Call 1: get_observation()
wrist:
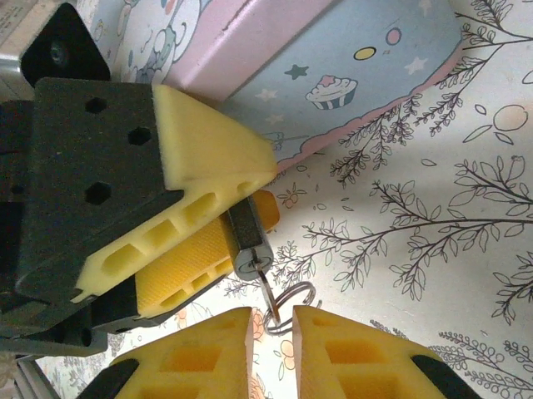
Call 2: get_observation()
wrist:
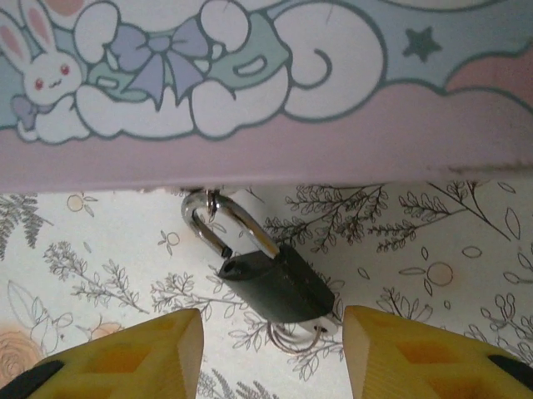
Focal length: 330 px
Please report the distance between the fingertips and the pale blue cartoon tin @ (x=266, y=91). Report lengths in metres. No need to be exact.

about 0.07 meters

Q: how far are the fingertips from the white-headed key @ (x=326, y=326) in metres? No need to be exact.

about 0.05 meters

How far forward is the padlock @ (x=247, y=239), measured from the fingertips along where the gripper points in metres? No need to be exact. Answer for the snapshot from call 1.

about 0.01 meters

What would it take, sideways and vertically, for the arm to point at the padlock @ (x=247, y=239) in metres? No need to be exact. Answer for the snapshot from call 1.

0.01 meters left, 0.02 meters up

